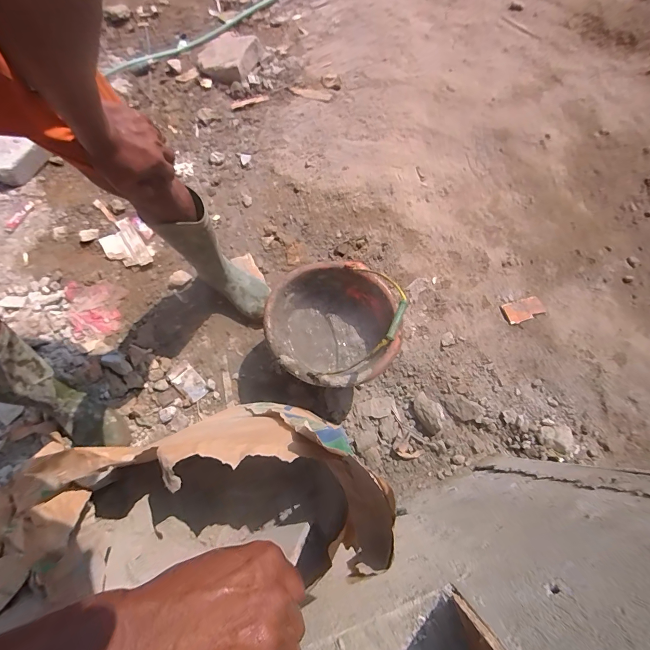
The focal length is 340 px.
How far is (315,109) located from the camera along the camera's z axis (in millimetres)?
1219

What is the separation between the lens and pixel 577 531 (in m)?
0.37

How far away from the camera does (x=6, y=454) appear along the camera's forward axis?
31.96 inches

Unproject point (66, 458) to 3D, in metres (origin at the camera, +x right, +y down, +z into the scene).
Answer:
(-0.253, 0.131, 0.336)

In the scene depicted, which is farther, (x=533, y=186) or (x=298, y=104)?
(x=298, y=104)

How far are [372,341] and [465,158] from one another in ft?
2.46

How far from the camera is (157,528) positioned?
0.44 meters

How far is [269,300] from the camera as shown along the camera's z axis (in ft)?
2.48

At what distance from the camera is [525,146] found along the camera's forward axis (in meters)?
1.09

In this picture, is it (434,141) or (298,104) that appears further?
(298,104)

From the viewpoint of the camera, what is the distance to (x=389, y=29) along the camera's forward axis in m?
1.32

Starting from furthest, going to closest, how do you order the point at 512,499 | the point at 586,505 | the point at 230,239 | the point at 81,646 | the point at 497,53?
the point at 497,53 → the point at 230,239 → the point at 512,499 → the point at 586,505 → the point at 81,646

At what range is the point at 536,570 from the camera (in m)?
0.32

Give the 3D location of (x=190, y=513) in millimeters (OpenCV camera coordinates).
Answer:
(-185, 259, 471)

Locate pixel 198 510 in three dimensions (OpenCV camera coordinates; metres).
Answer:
(-0.176, 0.258, 0.477)

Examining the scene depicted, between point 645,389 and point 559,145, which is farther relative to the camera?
point 559,145

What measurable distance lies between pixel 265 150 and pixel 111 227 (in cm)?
55.1

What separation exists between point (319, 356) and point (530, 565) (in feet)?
1.78

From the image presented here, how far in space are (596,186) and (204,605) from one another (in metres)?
1.32

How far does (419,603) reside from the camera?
343mm

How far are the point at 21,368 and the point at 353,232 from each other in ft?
2.71

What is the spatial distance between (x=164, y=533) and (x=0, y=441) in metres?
0.68

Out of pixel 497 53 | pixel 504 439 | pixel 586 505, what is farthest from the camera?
pixel 497 53
